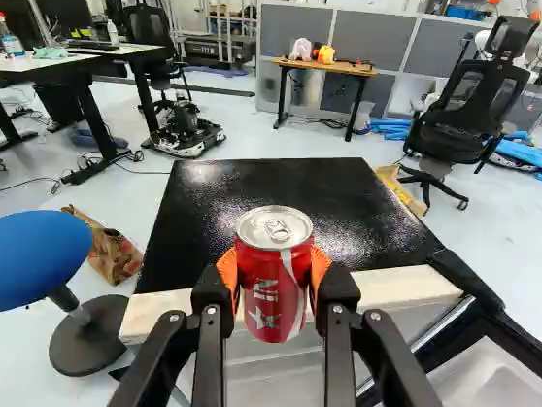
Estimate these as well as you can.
foreground pick, the spot at (38, 179) vs the spot at (304, 117) - the spot at (38, 179)
viewer distance to the spot at (92, 146) - 2.27 meters
more distant: the spot at (319, 267) or the spot at (504, 258) - the spot at (504, 258)
the spot at (499, 64) depth - 1.23 meters
